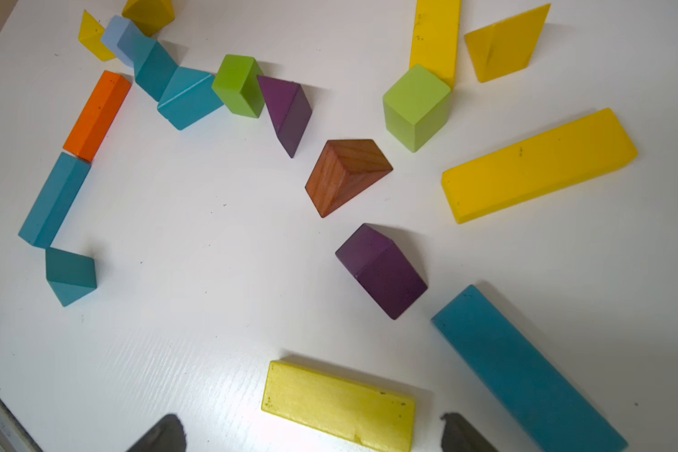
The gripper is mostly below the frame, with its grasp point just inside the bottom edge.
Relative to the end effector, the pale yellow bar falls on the right.
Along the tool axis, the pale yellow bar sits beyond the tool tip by 59mm.
